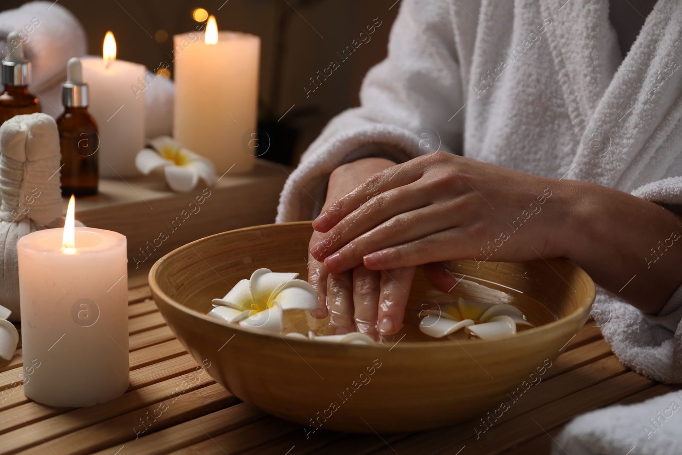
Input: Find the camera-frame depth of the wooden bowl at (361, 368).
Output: Approximately 52.6 centimetres.
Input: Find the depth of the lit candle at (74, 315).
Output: Approximately 59.1 centimetres.
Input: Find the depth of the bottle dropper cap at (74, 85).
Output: Approximately 80.9 centimetres.
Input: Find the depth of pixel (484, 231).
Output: Approximately 65.2 centimetres.
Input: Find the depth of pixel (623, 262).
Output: Approximately 67.9 centimetres.
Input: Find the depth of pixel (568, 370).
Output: Approximately 67.1 centimetres.
